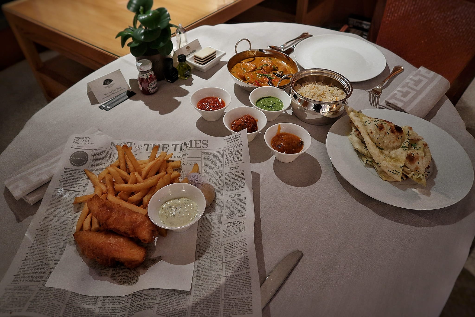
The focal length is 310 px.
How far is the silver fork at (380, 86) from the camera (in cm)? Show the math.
Endpoints: (370, 93), (402, 66)
True size ≈ 10.2 cm
Size in pixels = √((402 − 370)² + (93 − 66)²) = 42 px
Distance = focal length × true size / size in pixels = 310 × 10.2 / 42 = 75.3 cm
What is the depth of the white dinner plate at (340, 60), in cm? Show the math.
Endpoints: (297, 44), (384, 69)
True size ≈ 24.8 cm
Size in pixels = √((384 − 297)² + (69 − 44)²) = 91 px
Distance = focal length × true size / size in pixels = 310 × 24.8 / 91 = 84.5 cm
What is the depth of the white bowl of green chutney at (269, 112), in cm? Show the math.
Endpoints: (256, 88), (281, 113)
True size ≈ 8.0 cm
Size in pixels = √((281 − 256)² + (113 − 88)²) = 35 px
Distance = focal length × true size / size in pixels = 310 × 8.0 / 35 = 70.9 cm
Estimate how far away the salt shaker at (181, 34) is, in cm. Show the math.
Endpoints: (180, 23), (181, 47)
True size ≈ 6.2 cm
Size in pixels = √((181 − 180)² + (47 − 23)²) = 24 px
Distance = focal length × true size / size in pixels = 310 × 6.2 / 24 = 80.1 cm
